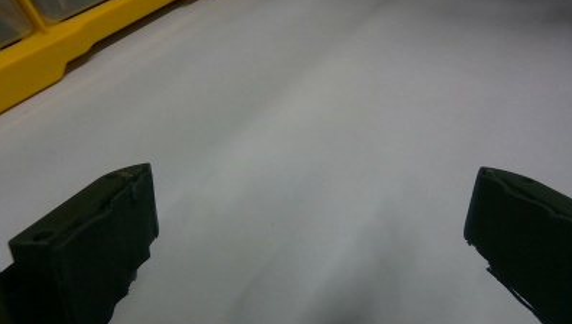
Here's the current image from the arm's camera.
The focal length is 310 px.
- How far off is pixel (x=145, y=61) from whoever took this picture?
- Approximately 8.6 in
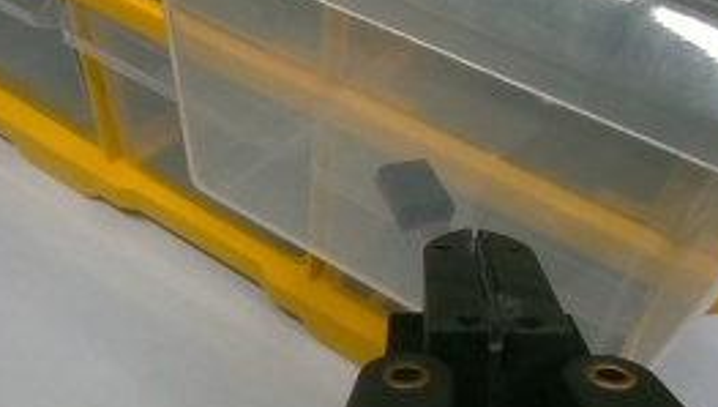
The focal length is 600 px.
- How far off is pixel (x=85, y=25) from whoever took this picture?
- Approximately 9.7 in
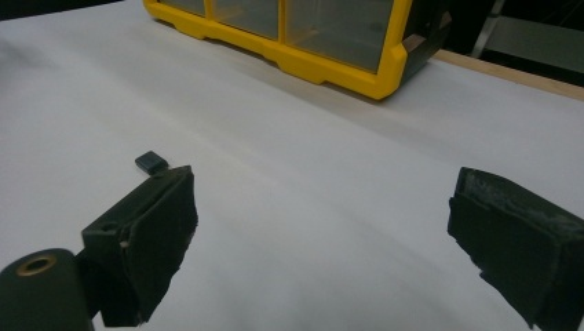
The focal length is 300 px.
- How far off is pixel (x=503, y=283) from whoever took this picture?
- Approximately 2.9 in
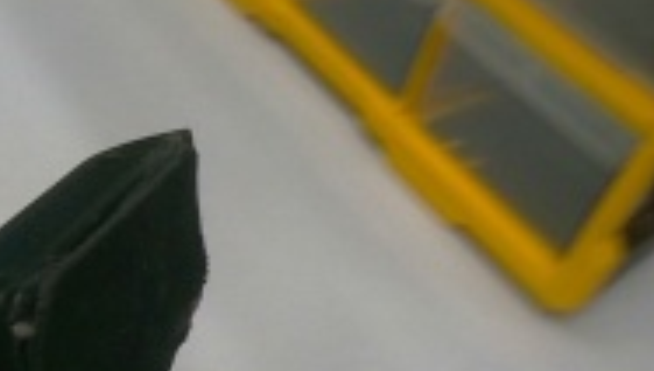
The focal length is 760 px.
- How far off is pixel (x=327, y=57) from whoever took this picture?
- Approximately 17.0 in
